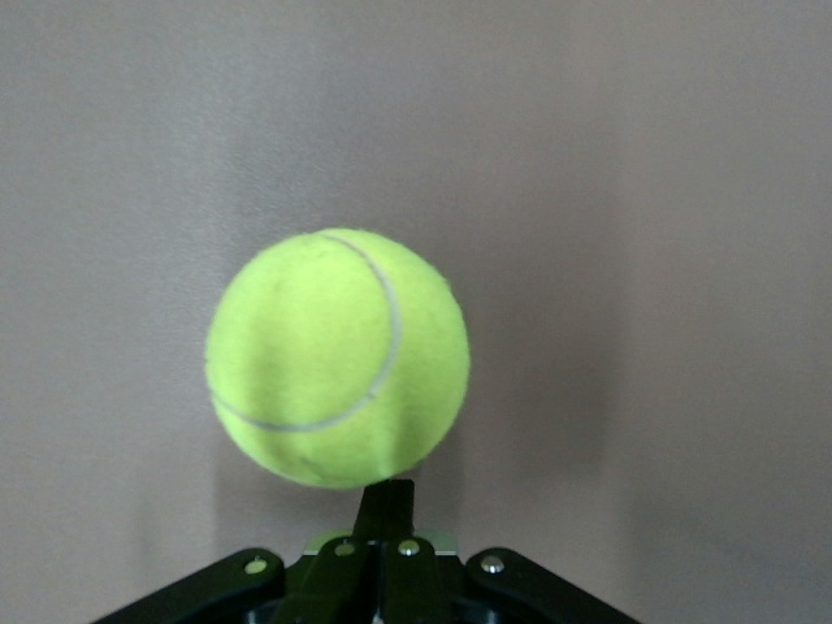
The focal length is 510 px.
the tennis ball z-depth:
4.0 inches
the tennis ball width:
2.3 inches
